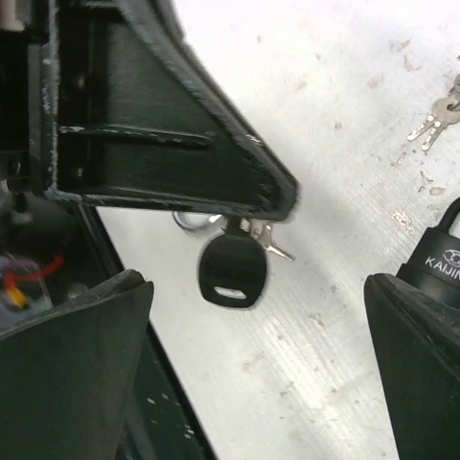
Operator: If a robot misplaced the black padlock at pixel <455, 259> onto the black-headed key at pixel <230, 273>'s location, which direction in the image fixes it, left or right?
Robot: right
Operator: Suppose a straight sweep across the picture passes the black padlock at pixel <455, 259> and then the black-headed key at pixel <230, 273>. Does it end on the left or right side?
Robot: left
